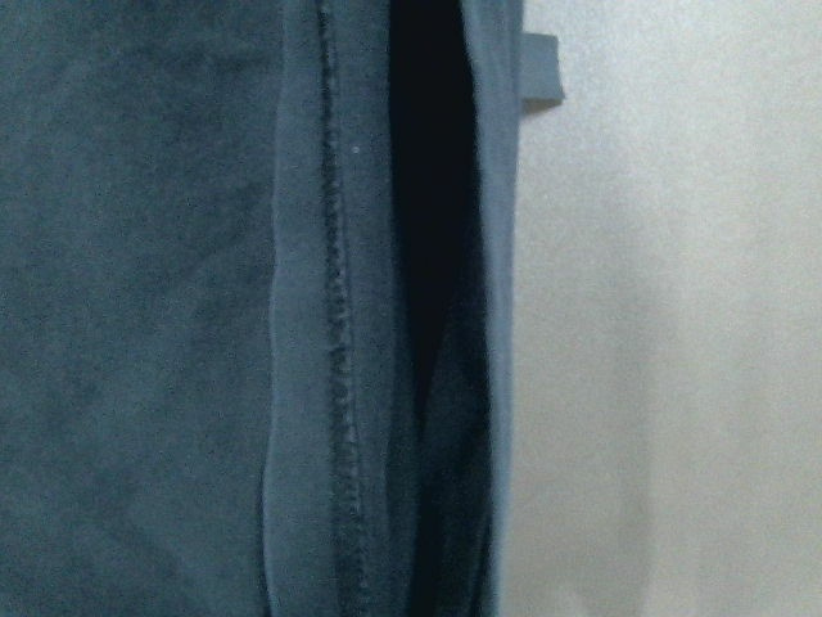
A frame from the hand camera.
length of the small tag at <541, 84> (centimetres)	1.6
